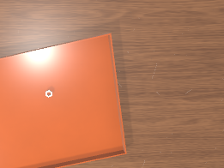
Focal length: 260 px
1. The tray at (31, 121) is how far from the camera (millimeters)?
Approximately 399 millimeters.
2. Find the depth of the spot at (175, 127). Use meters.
Approximately 0.471 meters.
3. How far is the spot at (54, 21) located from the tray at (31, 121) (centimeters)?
Approximately 15.7 centimeters.
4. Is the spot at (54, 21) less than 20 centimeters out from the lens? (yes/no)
No.
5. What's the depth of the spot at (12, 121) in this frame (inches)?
Approximately 15.4 inches.
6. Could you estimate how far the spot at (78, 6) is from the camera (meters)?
Approximately 0.381 meters.
